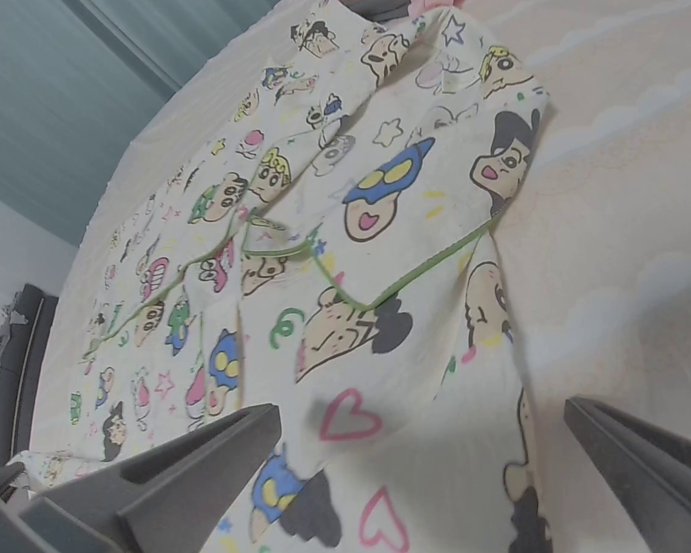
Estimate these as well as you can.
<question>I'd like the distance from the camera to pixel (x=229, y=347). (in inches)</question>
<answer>7.3 in.</answer>
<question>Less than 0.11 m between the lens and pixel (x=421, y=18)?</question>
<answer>Nope.</answer>
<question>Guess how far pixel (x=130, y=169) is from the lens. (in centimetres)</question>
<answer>87.0 cm.</answer>
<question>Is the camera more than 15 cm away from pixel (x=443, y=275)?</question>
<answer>Nope.</answer>
